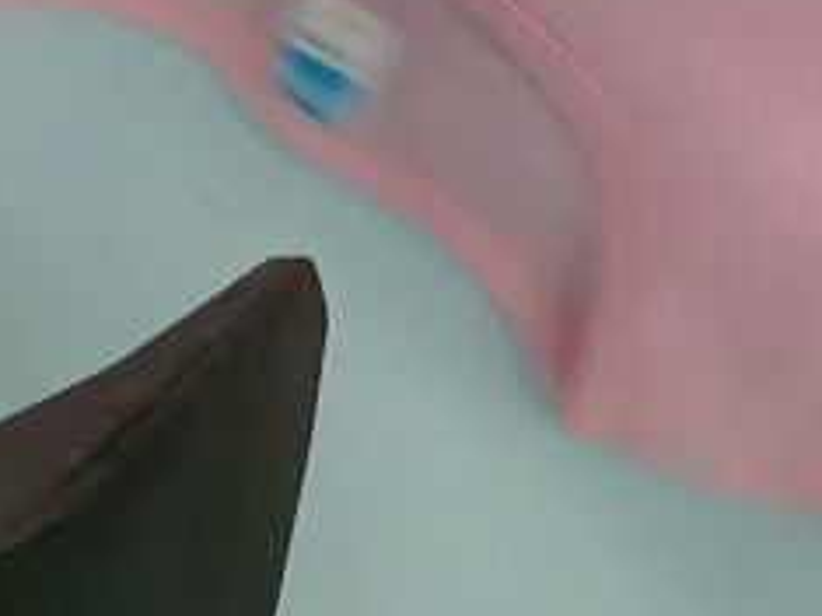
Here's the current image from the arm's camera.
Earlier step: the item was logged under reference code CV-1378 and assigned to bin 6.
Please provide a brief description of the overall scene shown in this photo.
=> A pink item that appears to be fabric lies across the upper and right parts of a pale blue-green surface. A small, blurred white and blue patch resembling a label is visible near the top. A dark, tapered gripper finger extends into view from the lower left.
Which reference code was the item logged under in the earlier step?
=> The item was logged under reference code CV-1378.
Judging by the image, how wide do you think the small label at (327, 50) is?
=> 0.027 metres
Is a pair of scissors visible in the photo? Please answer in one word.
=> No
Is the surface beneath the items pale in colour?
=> Yes, it is pale.
